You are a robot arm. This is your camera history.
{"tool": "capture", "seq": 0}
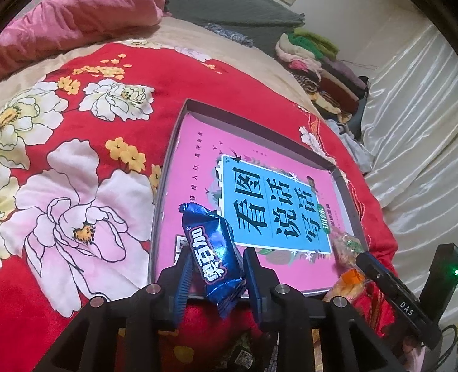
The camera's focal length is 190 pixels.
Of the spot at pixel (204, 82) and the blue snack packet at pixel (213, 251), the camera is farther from the spot at pixel (204, 82).
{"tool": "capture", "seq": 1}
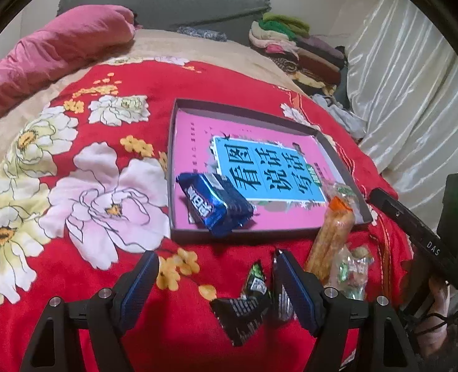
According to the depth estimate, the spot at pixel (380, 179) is 40.8 cm from the camera.
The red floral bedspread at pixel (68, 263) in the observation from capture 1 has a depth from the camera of 11.1 cm.
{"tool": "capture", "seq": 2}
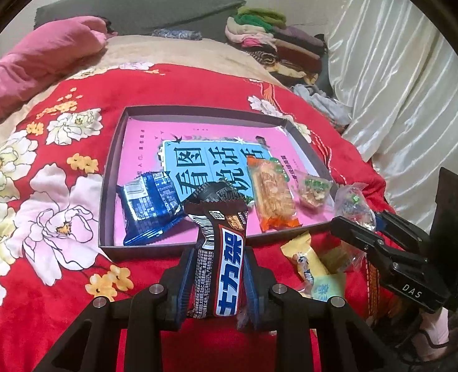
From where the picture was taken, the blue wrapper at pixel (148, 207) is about 16.2 cm away.
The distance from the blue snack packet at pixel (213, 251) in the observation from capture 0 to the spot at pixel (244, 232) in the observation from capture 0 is 8.2 cm.
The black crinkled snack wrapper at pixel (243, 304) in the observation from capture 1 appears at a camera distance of 12.7 cm.
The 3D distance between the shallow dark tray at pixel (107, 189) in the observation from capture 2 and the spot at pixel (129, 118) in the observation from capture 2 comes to 14.6 cm.
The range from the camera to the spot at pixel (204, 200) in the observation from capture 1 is 16.1 cm.
